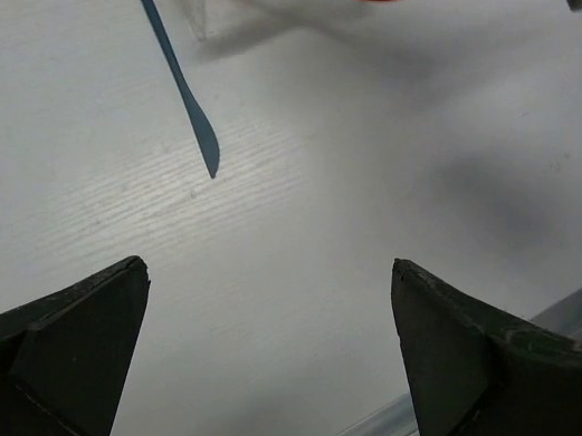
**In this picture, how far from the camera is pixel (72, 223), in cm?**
The depth of pixel (72, 223) is 30 centimetres.

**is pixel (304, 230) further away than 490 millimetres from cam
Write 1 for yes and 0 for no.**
0

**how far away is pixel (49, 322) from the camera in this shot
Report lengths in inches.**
Seen from the camera, pixel (49, 322) lies at a depth of 3 inches.

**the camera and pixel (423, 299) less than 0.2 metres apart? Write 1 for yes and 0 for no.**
1

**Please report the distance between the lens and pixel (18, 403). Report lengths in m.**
Along the camera's viewing axis, pixel (18, 403) is 0.08 metres out.

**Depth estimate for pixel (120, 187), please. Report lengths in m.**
Pixel (120, 187) sits 0.31 metres from the camera.

